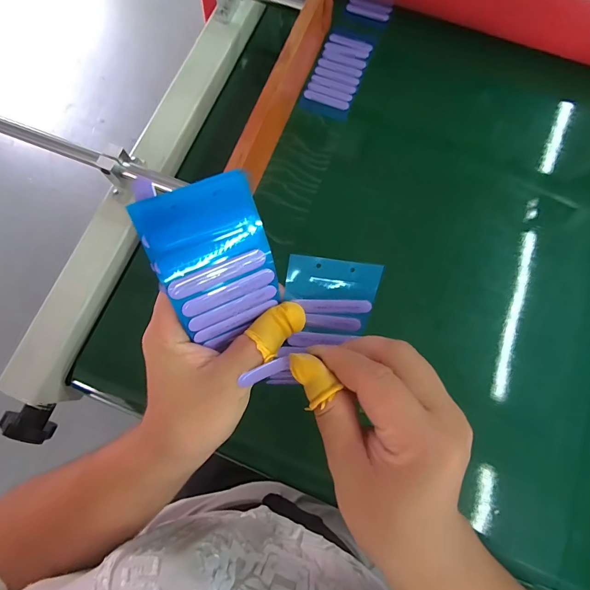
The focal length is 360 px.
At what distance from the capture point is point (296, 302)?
21.8cm

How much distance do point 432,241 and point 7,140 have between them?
5.519 feet

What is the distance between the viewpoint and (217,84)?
0.416 m

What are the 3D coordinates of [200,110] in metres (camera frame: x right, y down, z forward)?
(-0.105, -0.204, 0.402)

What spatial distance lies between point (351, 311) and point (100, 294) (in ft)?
0.848

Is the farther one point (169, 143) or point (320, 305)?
point (169, 143)

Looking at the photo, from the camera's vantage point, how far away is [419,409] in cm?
16.7

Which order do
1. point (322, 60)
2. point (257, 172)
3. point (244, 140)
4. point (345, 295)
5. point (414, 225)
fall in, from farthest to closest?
point (414, 225)
point (322, 60)
point (257, 172)
point (244, 140)
point (345, 295)

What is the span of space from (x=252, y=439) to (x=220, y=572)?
0.584 ft

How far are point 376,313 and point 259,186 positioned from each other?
0.409 metres

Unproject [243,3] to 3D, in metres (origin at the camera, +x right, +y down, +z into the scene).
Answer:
(-0.060, -0.340, 0.423)

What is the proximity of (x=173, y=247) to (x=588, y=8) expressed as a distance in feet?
1.670

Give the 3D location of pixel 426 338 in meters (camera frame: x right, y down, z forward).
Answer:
(0.233, 0.077, 0.644)

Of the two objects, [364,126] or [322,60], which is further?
[364,126]

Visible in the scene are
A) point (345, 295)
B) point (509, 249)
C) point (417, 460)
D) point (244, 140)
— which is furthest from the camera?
point (509, 249)

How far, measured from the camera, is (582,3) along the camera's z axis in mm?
385

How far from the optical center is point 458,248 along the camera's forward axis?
0.620 metres

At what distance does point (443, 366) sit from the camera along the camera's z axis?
2.010ft

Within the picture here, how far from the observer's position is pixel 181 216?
174mm

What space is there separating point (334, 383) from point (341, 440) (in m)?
0.027

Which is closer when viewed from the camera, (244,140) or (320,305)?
(320,305)

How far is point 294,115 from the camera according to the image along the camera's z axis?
15.77 inches

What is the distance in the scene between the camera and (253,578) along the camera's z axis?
0.235 m
